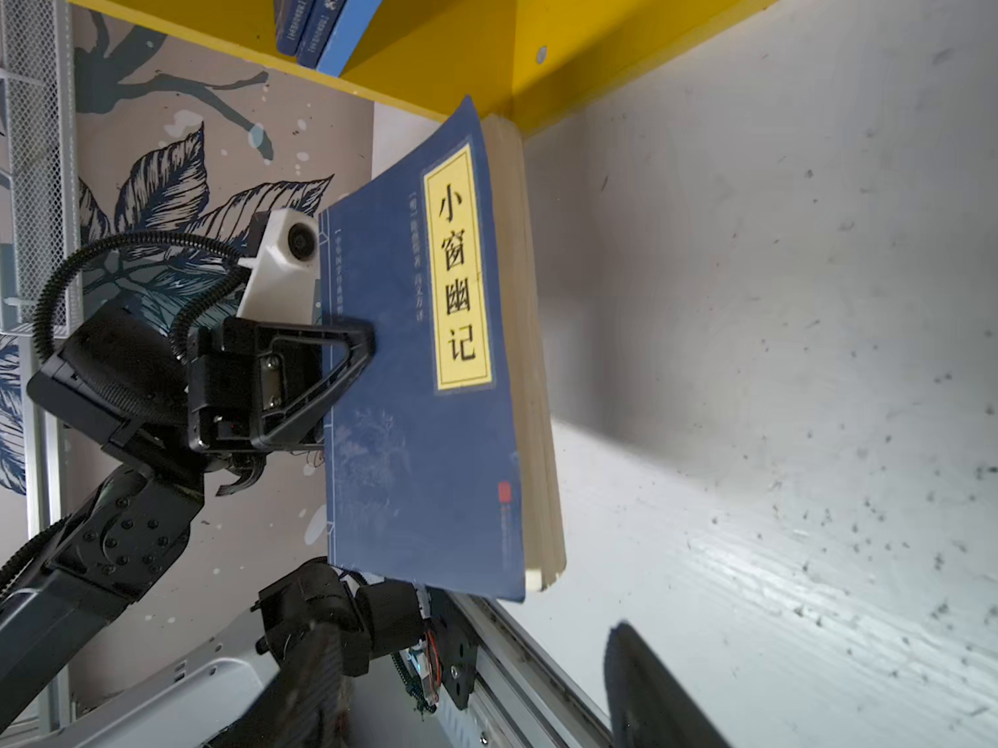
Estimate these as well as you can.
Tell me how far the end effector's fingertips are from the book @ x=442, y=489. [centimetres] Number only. 9.8
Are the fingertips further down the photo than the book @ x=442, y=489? yes
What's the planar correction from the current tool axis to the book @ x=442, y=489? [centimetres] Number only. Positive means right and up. (-1.1, -3.4)
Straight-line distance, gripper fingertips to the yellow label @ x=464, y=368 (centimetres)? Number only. 10.9
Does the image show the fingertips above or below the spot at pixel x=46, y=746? above
